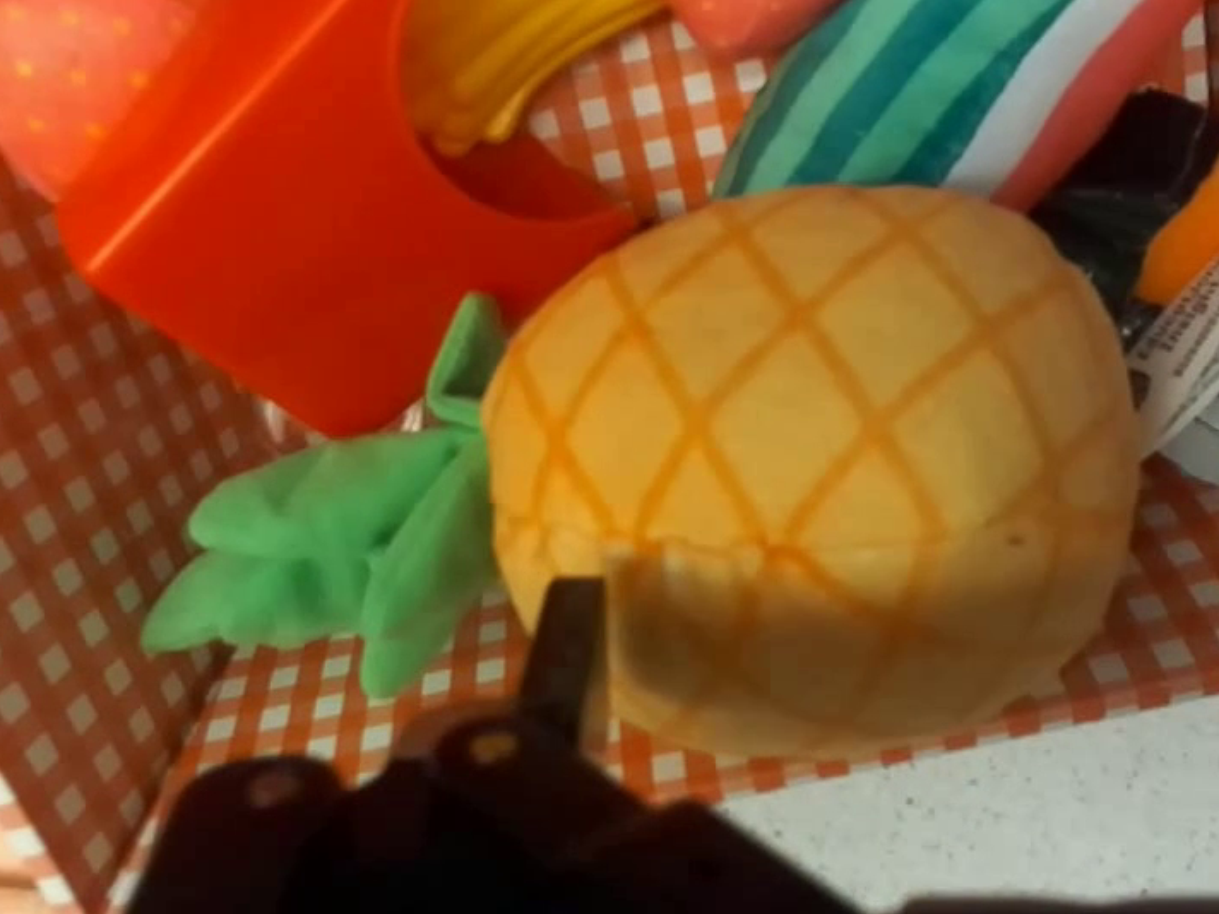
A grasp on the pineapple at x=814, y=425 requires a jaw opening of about 8.6 cm.
